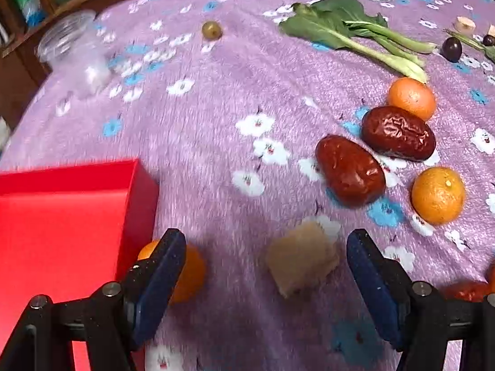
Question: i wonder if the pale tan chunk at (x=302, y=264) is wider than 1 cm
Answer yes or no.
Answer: Yes.

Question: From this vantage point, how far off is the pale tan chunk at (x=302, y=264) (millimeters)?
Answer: Around 116 mm.

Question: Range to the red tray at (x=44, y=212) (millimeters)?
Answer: Around 165 mm.

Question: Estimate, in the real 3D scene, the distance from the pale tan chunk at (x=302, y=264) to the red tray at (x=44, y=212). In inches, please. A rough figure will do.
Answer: Around 8 in.

